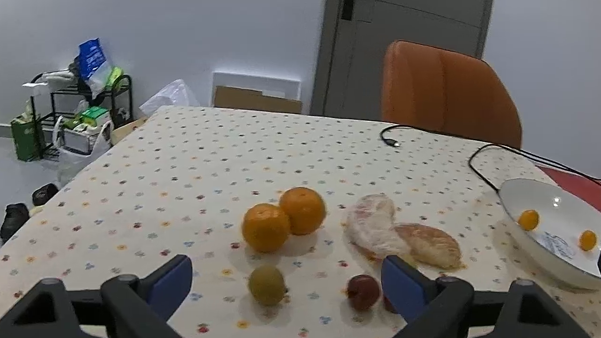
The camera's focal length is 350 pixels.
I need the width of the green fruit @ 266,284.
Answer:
2.5 cm
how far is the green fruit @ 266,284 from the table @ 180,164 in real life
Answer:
22.1 cm
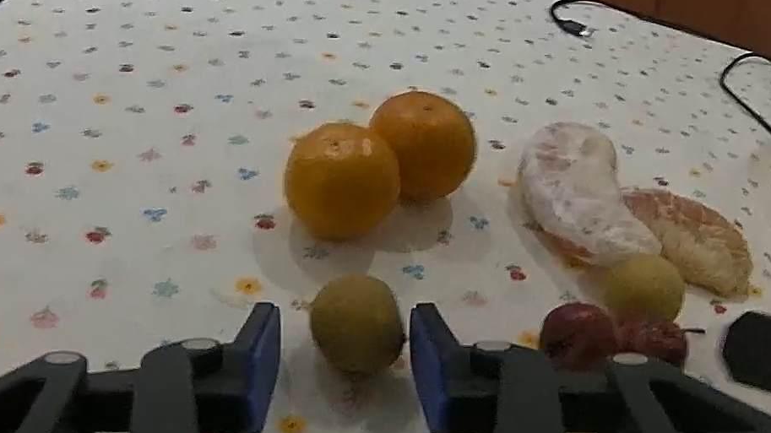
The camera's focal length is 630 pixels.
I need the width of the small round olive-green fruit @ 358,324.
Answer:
2.4 cm
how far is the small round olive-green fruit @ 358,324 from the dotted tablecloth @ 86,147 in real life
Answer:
13.6 cm
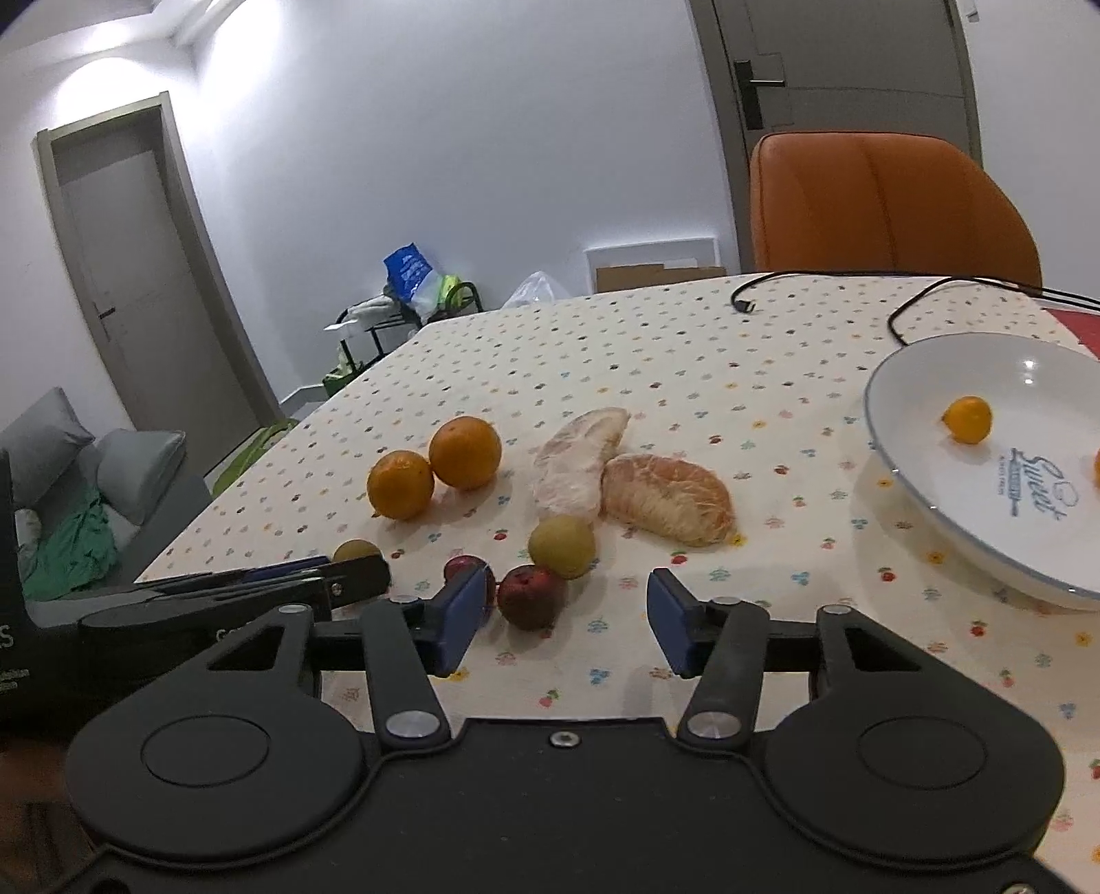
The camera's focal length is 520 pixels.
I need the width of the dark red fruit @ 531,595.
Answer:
2.6 cm
